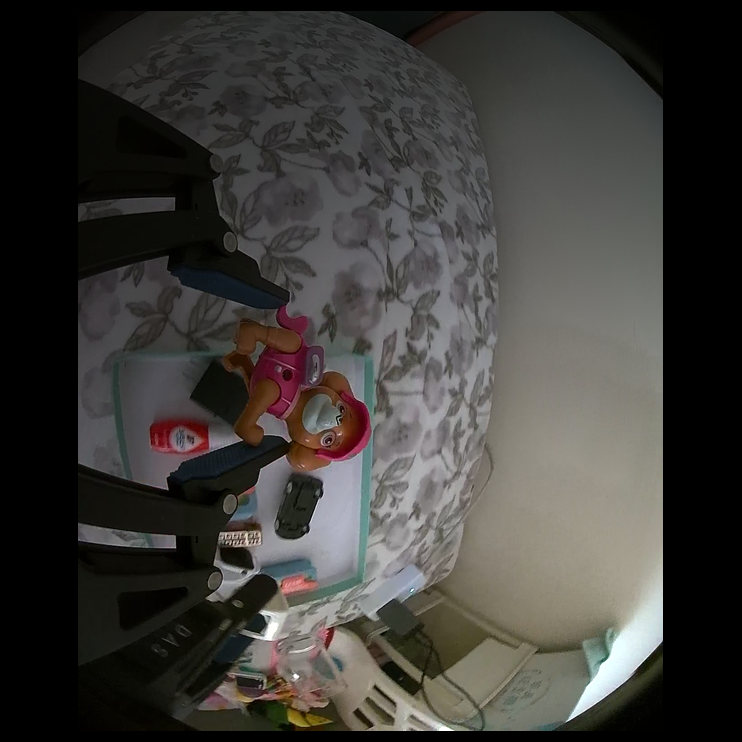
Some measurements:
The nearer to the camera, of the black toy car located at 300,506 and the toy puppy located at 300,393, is the toy puppy.
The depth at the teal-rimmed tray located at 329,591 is 0.263m.
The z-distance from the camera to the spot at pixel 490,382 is 0.429m.
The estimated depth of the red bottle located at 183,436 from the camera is 0.186m.
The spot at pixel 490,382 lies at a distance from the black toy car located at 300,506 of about 0.359m.
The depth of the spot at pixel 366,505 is 0.275m.
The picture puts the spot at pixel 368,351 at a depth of 0.287m.
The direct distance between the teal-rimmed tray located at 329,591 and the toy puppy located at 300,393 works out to 0.306m.
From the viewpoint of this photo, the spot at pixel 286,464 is 0.254m away.
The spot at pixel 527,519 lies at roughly 0.365m from the camera.
